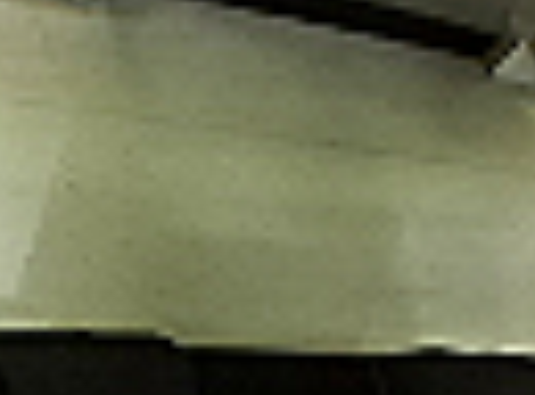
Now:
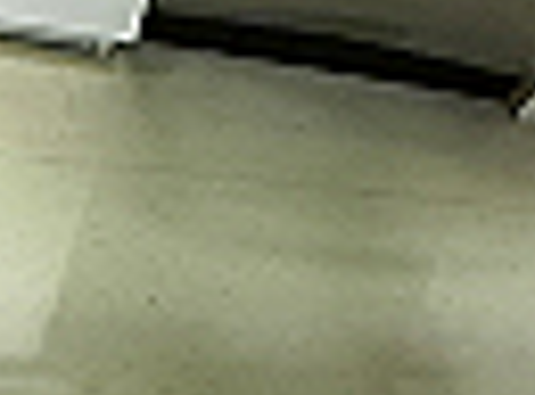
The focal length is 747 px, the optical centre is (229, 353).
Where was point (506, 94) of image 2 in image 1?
[482, 52]
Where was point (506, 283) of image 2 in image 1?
[473, 240]
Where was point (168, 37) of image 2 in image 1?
out of view
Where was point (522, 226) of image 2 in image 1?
[492, 185]
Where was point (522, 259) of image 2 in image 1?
[491, 217]
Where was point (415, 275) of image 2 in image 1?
[385, 229]
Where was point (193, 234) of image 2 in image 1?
[167, 180]
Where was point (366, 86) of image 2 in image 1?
[343, 42]
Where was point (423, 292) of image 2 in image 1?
[393, 245]
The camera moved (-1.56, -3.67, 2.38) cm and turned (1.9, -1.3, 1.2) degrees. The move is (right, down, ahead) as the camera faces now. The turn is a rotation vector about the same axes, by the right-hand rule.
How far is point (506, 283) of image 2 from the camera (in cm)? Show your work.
In image 1: (473, 240)
Lens distortion: small
Without the rotation = (473, 240) rotated by (-1.9, 1.3, -1.2) degrees = (489, 259)
Parallax in y = 259 - 283 = -24 px
Pixels from centre = 259 - 353 = -94 px
Depth = (focal length · move down - pixels from centre · move ahead) / parallax = (747 · (-3.67) - (-94) · 2.38) / (-24) = (-2741.49 - (-223.72)) / (-24) = -2517.77 / (-24) = 104.9 cm
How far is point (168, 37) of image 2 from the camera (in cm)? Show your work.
In image 1: out of view, so can't triangulate
Estimated depth ≈ 99.7 cm
